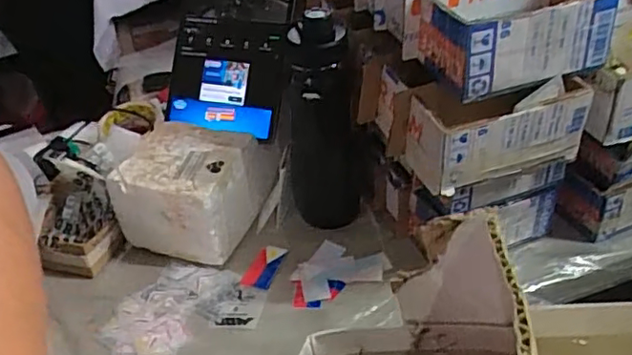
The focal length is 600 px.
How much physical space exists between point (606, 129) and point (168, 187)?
0.47 m

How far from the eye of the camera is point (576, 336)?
0.26 meters

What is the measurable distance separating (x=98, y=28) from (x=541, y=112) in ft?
3.81

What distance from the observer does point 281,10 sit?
756 millimetres

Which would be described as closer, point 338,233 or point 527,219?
point 527,219

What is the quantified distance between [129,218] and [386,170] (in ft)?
1.04

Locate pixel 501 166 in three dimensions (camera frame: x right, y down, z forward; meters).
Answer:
(0.175, -0.010, 0.563)

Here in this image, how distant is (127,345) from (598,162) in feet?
1.78

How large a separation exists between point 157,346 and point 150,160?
22.0cm

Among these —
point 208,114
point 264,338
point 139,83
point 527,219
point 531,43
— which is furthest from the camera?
point 139,83

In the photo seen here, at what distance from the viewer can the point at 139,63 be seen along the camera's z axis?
1.19m

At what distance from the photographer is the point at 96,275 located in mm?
735

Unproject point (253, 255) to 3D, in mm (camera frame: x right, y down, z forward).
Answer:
(-80, 99, 760)

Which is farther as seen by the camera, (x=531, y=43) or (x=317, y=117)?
(x=317, y=117)

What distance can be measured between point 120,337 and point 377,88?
0.39 m

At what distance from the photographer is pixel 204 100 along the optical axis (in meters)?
0.80

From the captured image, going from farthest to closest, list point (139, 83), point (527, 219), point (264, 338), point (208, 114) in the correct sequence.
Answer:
point (139, 83)
point (208, 114)
point (527, 219)
point (264, 338)

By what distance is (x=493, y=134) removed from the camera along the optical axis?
1.739 ft

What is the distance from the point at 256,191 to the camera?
0.74 m

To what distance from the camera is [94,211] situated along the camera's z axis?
74.3 cm

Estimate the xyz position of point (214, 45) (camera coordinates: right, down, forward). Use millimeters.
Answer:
(-135, -176, 795)

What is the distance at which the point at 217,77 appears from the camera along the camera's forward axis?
779 mm
